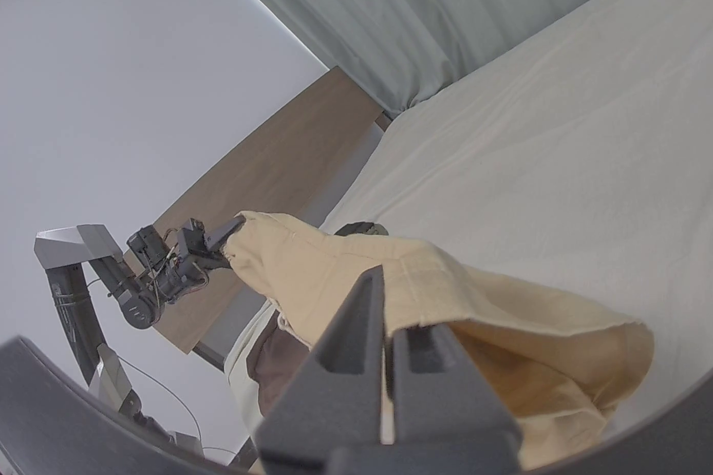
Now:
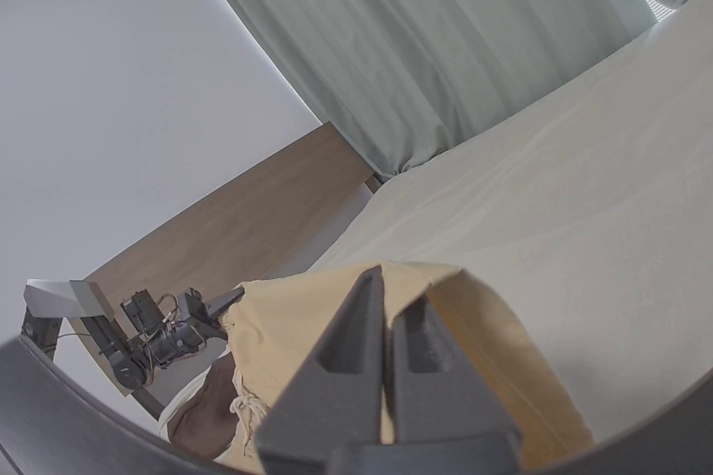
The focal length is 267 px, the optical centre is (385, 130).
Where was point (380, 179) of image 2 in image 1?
[389, 116]
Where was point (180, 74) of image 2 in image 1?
[185, 36]
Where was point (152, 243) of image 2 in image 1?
[192, 199]
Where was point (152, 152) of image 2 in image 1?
[173, 114]
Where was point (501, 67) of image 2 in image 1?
[501, 5]
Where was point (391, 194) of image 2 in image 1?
[405, 127]
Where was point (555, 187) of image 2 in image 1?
[559, 97]
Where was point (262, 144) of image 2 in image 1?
[277, 93]
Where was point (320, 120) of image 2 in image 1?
[327, 66]
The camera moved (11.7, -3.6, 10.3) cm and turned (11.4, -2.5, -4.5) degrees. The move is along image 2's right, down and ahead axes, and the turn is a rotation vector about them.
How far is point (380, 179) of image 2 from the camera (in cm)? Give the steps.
Same point in image 1: (389, 116)
Lens distortion: small
With the camera's turn undone = (389, 116) rotated by (-11.4, 2.5, 4.5) degrees = (400, 170)
Shift in x = 400 - 380 = 20 px
Pixels from centre = 400 - 385 = 15 px
Depth = (focal length · move right - pixels from centre · move ahead) / shift = (267 · 11.7 - 15 · 10.3) / 20 = (3123.9 - 154.5) / 20 = 2969.4 / 20 = 148.5 cm
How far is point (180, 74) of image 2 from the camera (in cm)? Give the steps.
Same point in image 1: (185, 36)
Lens distortion: too large to triangulate
Depth ≈ 118.0 cm
